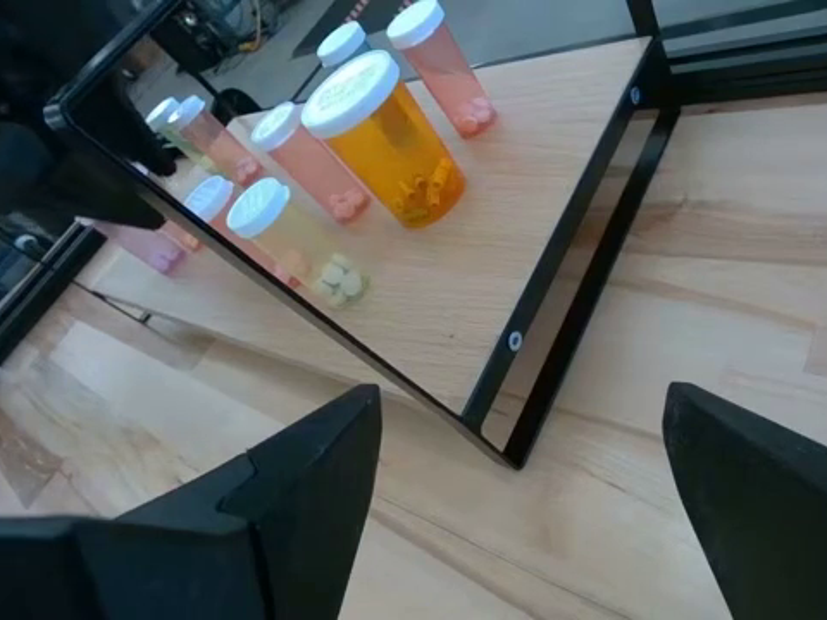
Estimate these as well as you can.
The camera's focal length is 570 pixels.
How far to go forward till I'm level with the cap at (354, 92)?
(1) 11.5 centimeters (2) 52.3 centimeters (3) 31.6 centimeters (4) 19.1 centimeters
(1) 11.5 centimeters
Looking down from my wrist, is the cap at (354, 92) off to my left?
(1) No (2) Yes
(2) Yes
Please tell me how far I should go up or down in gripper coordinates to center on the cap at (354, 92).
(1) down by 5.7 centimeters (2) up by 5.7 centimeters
(2) up by 5.7 centimeters
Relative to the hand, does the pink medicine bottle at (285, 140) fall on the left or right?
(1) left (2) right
(1) left
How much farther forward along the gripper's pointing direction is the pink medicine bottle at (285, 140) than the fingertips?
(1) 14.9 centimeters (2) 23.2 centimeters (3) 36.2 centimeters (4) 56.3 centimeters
(1) 14.9 centimeters
